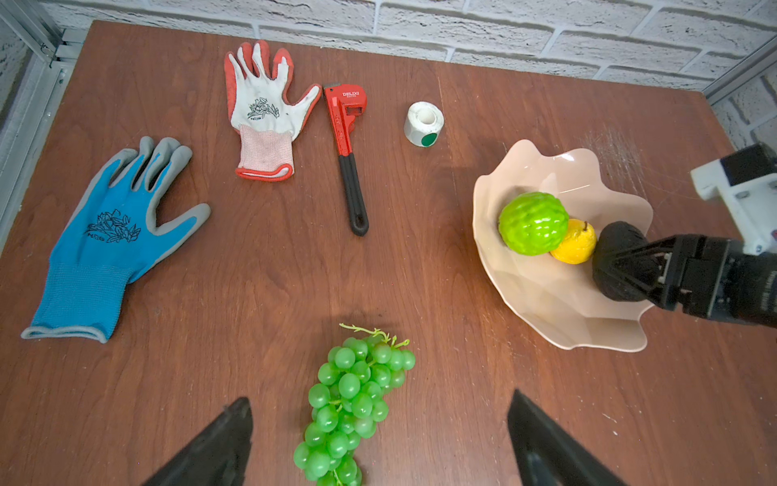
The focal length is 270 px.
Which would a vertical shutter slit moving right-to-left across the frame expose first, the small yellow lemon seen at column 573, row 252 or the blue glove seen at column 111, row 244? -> The small yellow lemon.
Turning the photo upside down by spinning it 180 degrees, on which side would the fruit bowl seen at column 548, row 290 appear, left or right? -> Left.
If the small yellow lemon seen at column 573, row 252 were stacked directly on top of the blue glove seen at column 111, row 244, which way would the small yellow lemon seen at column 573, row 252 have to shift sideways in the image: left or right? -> Left.
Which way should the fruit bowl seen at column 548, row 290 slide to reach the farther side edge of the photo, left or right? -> Left.
